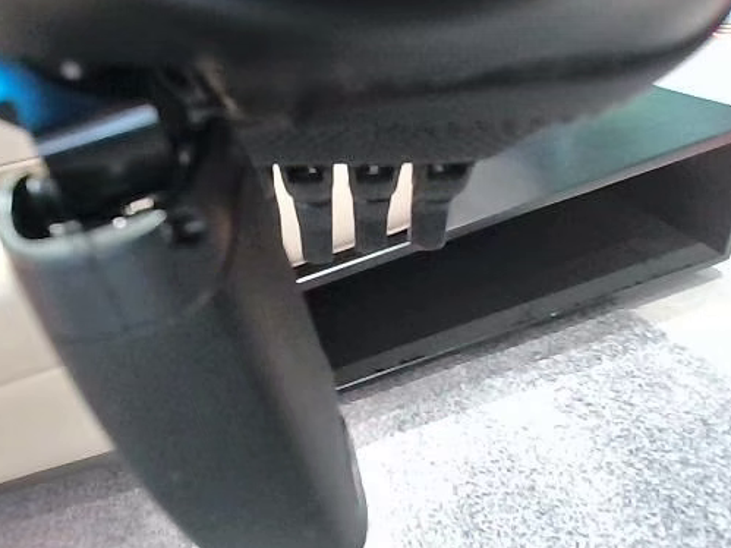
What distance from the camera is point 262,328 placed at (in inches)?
2.48

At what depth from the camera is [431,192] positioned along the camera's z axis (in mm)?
116

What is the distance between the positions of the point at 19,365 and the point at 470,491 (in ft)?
1.58

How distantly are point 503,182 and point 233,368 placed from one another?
512 mm

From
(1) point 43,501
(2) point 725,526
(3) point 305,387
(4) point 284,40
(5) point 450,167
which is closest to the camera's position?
(4) point 284,40

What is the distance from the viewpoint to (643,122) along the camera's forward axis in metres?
0.56

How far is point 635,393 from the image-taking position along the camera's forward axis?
51.7cm

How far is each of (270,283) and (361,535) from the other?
5.8 cm

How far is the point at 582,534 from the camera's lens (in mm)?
415

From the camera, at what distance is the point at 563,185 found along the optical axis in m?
0.50

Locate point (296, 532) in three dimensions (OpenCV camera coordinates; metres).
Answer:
(-0.012, 0.046, 0.077)

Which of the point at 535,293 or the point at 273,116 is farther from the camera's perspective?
the point at 535,293

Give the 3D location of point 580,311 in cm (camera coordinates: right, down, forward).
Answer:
(29.1, 5.1, 63.1)

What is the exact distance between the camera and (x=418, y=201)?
0.12m

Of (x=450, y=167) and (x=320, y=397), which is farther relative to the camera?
(x=450, y=167)

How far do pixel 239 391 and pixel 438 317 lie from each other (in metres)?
0.58

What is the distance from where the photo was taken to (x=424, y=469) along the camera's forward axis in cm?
49.3

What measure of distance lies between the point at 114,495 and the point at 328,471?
2.059 ft

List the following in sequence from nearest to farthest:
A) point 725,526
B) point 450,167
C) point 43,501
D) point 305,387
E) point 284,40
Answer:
point 284,40
point 305,387
point 450,167
point 725,526
point 43,501

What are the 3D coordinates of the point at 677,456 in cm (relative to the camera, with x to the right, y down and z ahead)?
(30.2, 17.8, 45.3)

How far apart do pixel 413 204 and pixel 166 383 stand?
88 mm

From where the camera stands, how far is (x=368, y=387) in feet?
1.98

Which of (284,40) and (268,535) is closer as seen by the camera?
(284,40)
